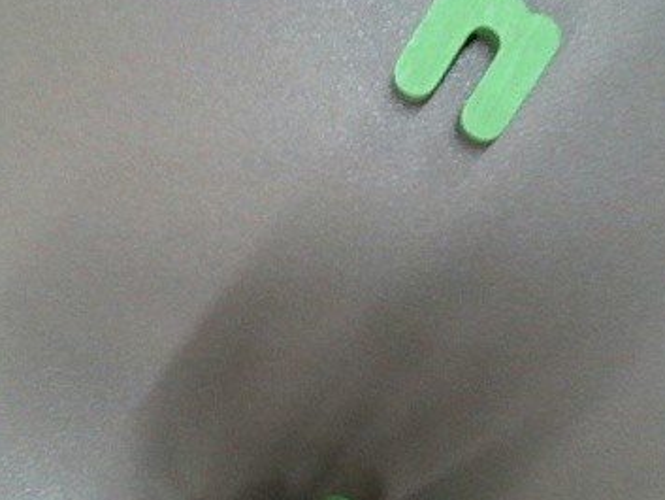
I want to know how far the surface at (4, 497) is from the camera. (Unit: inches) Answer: 6.0 inches
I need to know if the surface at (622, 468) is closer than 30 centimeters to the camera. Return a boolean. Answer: true
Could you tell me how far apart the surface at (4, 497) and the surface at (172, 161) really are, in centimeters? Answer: 8.0 centimeters
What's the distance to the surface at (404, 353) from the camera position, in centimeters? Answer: 14.4 centimeters
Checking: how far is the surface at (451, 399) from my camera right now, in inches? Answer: 5.7 inches
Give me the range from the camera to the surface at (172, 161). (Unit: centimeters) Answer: 14.3 centimeters
